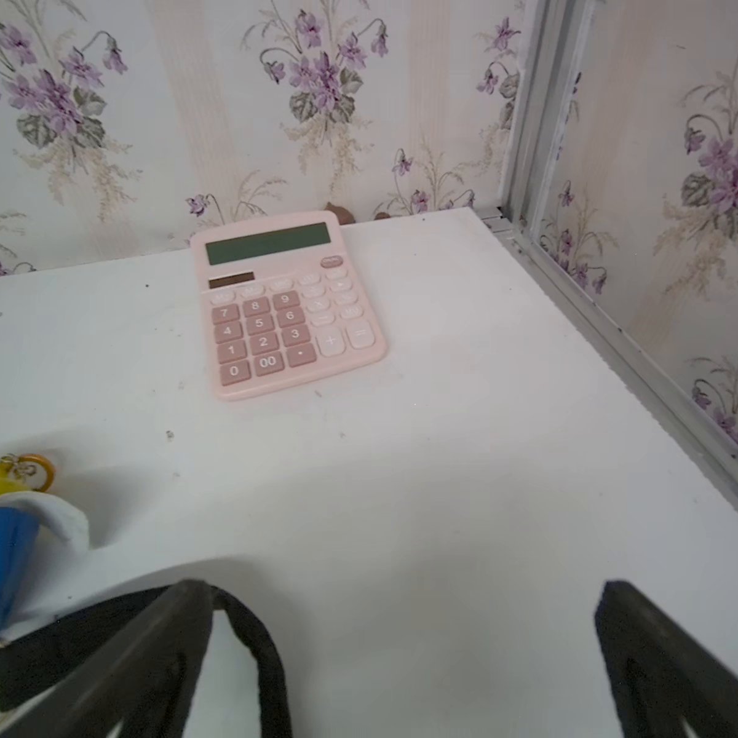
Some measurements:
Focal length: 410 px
Query: To center the gripper on the pink calculator near x=290, y=326, go left or right? Reply in plain English.
Result: To center on the pink calculator near x=290, y=326, the arm must translate left.
Query: tcp to the pink calculator near x=290, y=326 along the approach axis, how far
Reply in plain English.
Result: For the fingertips to be even with the pink calculator near x=290, y=326, the arm must advance 212 millimeters.
